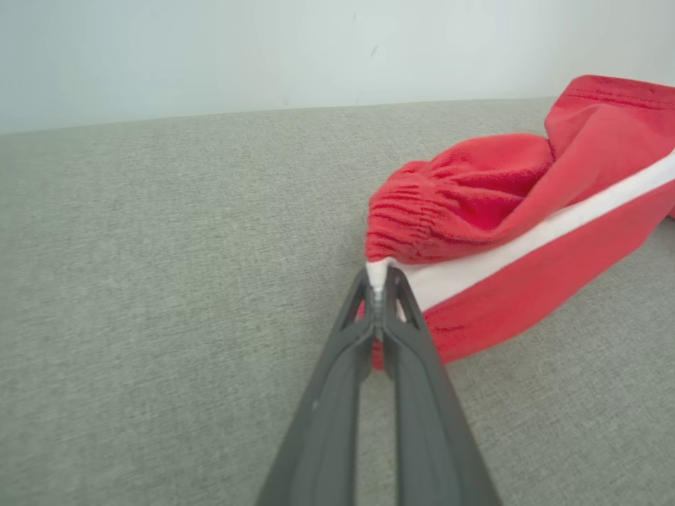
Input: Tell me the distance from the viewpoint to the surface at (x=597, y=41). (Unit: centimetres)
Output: The surface at (x=597, y=41) sits about 51.0 centimetres away.
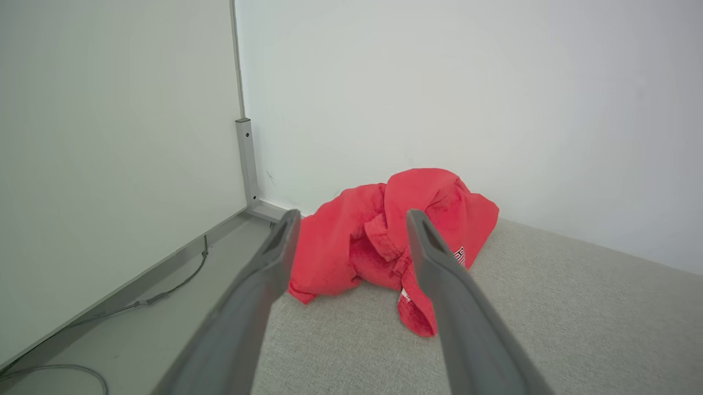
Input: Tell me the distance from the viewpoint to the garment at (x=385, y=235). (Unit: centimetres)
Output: The garment at (x=385, y=235) sits about 25.8 centimetres away.
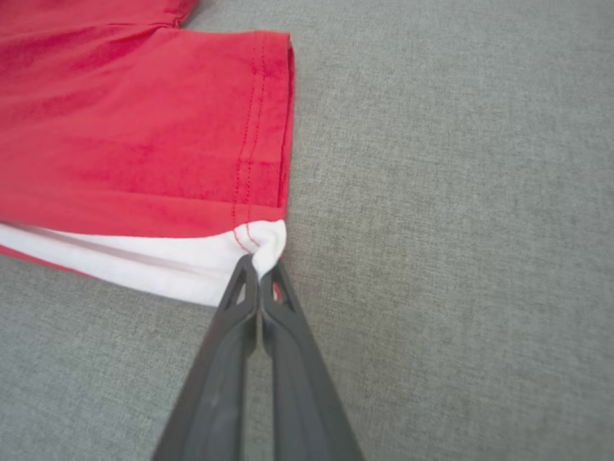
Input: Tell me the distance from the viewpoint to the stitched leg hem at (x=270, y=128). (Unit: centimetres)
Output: The stitched leg hem at (x=270, y=128) sits about 13.6 centimetres away.
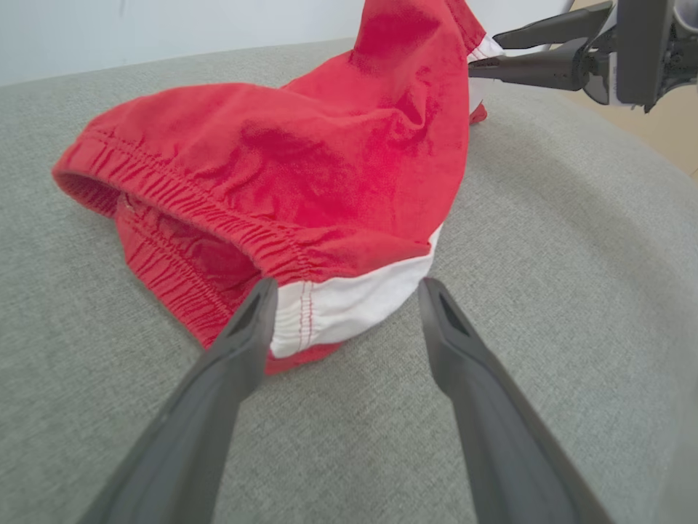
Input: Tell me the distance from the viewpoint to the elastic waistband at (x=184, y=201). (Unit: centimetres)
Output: The elastic waistband at (x=184, y=201) sits about 12.1 centimetres away.
